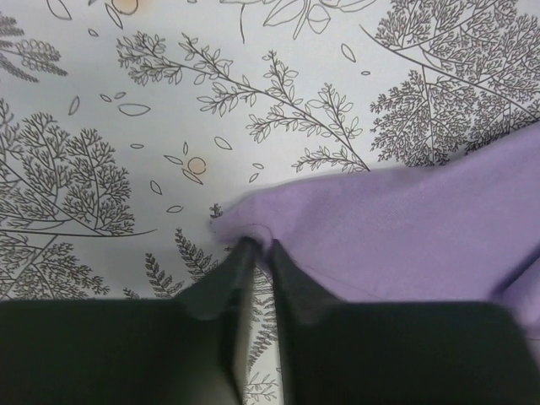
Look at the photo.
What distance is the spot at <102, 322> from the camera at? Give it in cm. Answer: 3.3
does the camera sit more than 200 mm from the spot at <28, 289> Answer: no
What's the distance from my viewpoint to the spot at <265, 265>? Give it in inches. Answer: 6.2
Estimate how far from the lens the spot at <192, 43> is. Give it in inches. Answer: 4.7
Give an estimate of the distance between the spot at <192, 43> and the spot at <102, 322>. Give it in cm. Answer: 11.3
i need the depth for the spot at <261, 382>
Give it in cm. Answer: 18.7
